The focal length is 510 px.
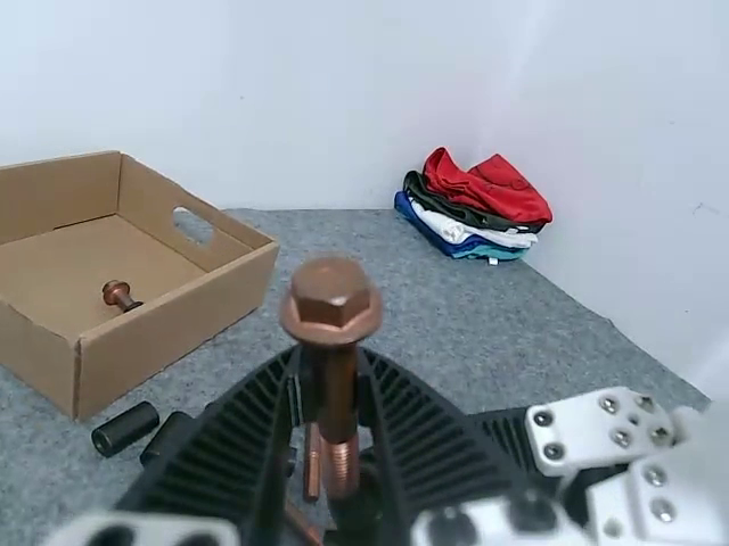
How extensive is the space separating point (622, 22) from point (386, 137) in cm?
32.6

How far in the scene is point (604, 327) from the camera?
68.3 centimetres

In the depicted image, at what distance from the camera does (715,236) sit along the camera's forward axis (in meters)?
0.597

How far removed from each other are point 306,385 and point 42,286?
1.194 feet

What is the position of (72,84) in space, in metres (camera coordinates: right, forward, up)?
(-0.251, 0.445, 0.163)

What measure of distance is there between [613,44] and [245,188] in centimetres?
50.0

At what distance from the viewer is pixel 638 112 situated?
0.646 metres

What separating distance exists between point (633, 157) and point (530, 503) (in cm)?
68.7

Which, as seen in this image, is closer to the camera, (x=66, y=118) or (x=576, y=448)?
(x=576, y=448)

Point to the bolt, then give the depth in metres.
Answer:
[332,305], 0.100 metres

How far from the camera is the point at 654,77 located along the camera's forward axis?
0.629 m

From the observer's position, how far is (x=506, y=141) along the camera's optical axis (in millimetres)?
790

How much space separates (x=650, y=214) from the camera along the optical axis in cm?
64.8

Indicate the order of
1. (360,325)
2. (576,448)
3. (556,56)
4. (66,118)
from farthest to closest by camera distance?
1. (556,56)
2. (66,118)
3. (576,448)
4. (360,325)

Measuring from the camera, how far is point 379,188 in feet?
2.458

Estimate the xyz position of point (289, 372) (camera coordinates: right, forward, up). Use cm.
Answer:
(-1.6, 11.5, -2.2)

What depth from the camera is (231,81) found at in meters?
0.529

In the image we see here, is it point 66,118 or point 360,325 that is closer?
point 360,325
